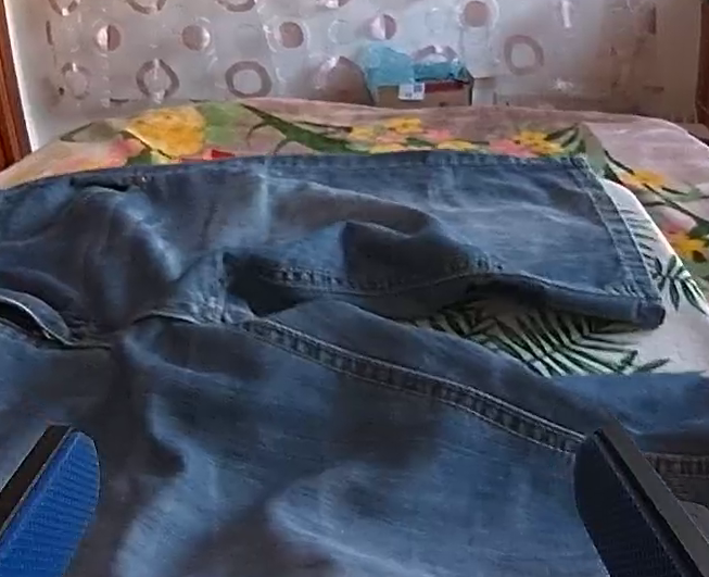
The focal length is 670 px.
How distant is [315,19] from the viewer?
2.04 metres

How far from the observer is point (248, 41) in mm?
2093

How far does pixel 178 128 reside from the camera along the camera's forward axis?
1.37 m

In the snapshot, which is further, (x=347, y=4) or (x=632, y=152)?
(x=347, y=4)

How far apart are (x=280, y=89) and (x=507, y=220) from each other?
186.0cm

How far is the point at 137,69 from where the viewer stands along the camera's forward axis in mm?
2175

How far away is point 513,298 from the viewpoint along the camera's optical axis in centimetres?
37.0

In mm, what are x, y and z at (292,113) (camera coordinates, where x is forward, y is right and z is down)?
(1491, -139, -395)

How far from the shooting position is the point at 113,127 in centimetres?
139.1

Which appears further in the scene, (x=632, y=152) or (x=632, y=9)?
(x=632, y=9)

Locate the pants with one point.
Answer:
(342,440)

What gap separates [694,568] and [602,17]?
7.036 feet

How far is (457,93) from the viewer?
6.328 ft

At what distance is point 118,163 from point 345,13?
3.666 feet

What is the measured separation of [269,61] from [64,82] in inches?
30.97

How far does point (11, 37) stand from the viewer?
2146mm

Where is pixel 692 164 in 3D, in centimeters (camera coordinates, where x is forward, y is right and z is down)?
(119.1, 66.3, -23.5)

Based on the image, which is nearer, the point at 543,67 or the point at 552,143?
the point at 552,143
